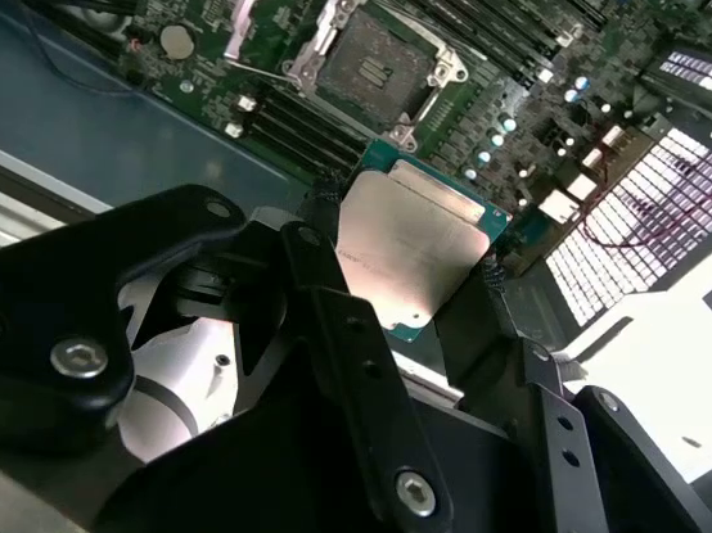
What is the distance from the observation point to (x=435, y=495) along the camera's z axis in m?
0.06

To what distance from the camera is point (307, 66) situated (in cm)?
32.0

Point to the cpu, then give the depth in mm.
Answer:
(414, 247), 142 mm

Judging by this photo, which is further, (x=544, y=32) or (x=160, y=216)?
(x=544, y=32)

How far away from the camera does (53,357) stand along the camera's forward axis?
61mm

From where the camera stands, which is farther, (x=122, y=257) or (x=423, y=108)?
(x=423, y=108)

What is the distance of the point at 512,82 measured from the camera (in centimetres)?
32.7

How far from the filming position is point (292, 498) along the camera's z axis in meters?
0.06

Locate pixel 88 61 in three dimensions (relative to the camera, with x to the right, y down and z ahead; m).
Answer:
(-0.172, -0.132, 0.329)

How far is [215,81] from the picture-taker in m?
0.33

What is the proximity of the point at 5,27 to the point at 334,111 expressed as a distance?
206 mm

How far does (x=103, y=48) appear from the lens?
33.7 cm

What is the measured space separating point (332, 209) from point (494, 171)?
255mm

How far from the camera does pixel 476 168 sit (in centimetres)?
35.6

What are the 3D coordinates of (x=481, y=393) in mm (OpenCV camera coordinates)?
(30, 30, 120)

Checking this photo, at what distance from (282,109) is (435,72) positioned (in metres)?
0.10

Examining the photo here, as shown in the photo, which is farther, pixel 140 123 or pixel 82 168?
pixel 140 123

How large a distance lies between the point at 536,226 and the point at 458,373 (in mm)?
261
